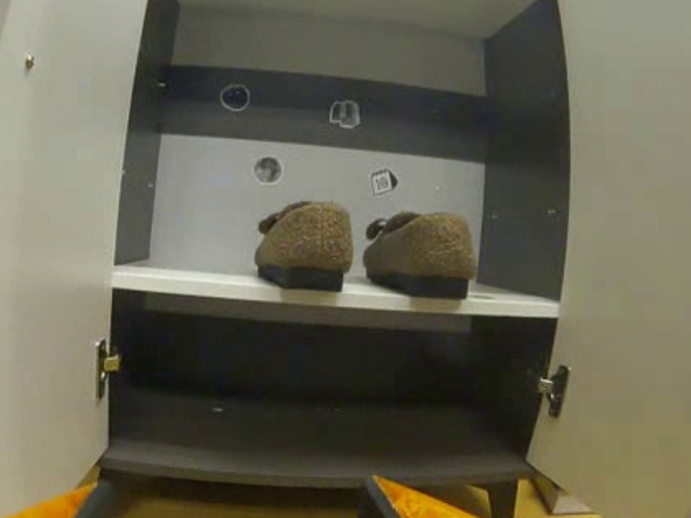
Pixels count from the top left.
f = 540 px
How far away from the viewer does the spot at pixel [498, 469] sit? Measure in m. Roughly 0.494 meters from the viewpoint.
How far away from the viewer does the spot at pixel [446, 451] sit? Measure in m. Roughly 0.538 meters from the viewpoint.
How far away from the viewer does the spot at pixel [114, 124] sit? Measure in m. Roughly 0.403 meters from the viewpoint.
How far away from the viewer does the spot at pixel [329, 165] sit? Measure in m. Roughly 0.744 meters from the viewpoint.
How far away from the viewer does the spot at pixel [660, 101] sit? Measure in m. Roughly 0.351 meters from the viewpoint.
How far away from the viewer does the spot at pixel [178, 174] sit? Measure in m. Roughly 0.713 meters from the viewpoint.
